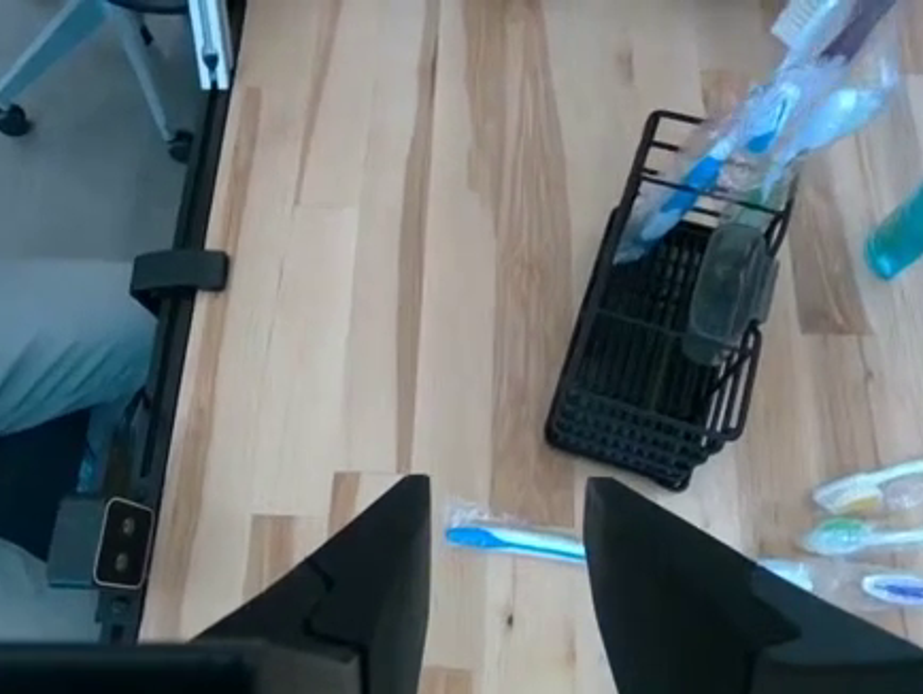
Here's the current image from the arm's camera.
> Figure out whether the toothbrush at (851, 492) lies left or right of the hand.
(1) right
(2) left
(1)
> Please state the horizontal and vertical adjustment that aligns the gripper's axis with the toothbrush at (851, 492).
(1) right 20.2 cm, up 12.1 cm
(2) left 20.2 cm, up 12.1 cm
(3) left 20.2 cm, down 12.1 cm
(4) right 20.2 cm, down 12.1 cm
(4)
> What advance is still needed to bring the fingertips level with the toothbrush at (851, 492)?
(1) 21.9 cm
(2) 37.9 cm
(1)
